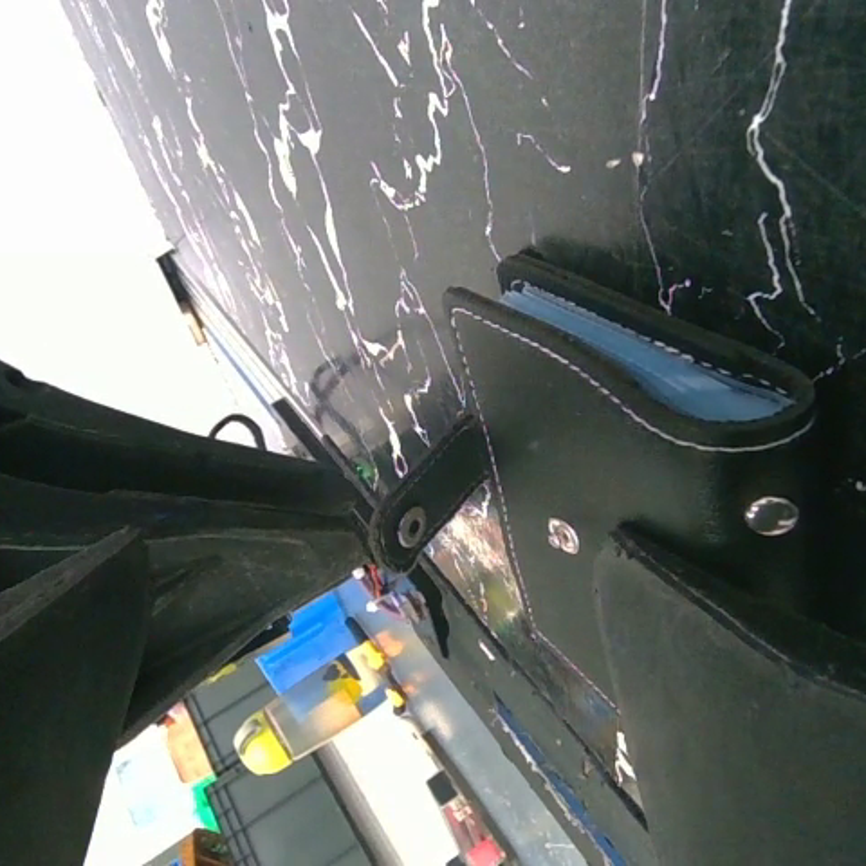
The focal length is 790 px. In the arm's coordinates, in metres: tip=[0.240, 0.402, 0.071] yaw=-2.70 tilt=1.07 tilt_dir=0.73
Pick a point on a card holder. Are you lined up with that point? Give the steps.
Card holder: at (643, 415)
Spot straight below the gripper: (515, 437)
Error right in the image ~ 0.020 m
Error up in the image ~ 0.045 m
Image right, in the arm's axes = (cos(yaw), sin(yaw)) = (cos(-2.70), sin(-2.70)) = (-0.904, -0.427)
Image up, in the arm's axes = (-sin(yaw), cos(yaw)) = (0.427, -0.904)
Move = error right * image right + error up * image up = 0.020 * (-0.904, -0.427) + 0.045 * (0.427, -0.904) = (0.001, -0.049) m
Target = tip + move = (0.240, 0.402) + (0.001, -0.049) = (0.241, 0.353) m
Distance to move = sqrt(0.001**2 + (-0.049)**2) = 0.049 m
Lined up (within 0.02 m)? 0.049 >= 0.02, so no
